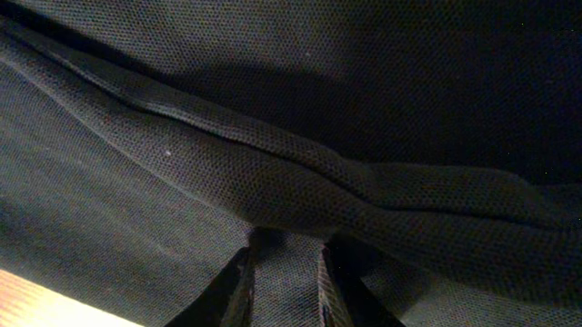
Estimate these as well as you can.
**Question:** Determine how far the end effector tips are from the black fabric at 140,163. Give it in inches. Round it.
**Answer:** 2in in a straight line.

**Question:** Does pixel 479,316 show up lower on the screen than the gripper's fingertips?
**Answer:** Yes.

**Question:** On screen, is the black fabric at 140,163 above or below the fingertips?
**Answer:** In the image, the black fabric at 140,163 is above the fingertips.

